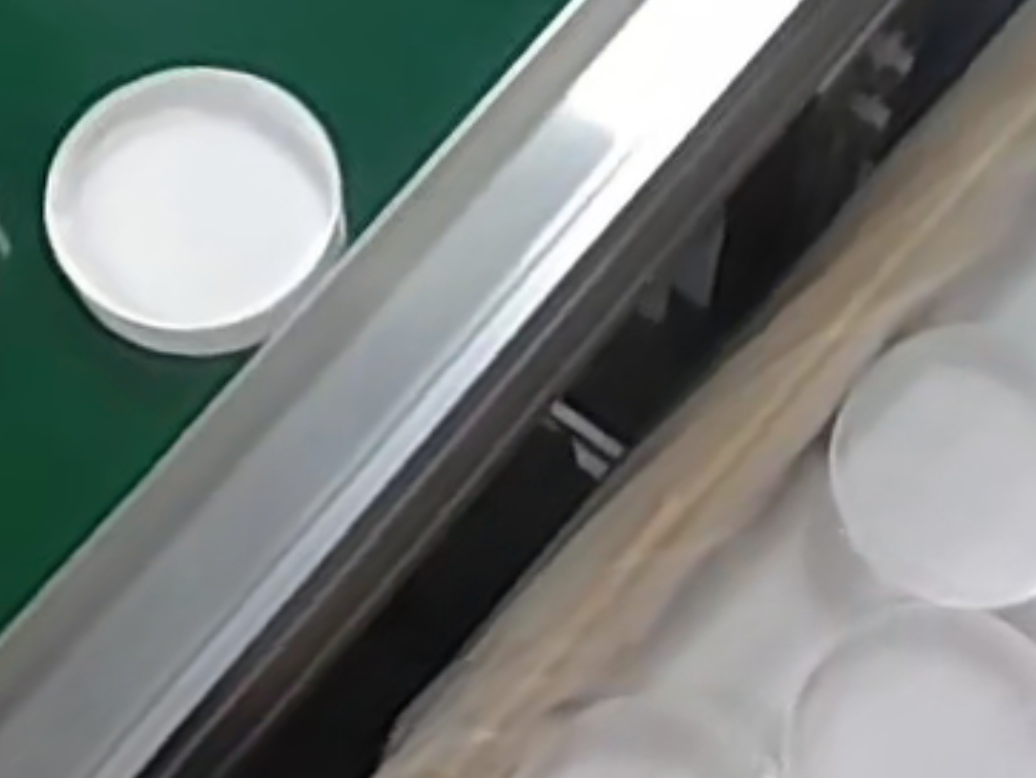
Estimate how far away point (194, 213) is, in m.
0.492
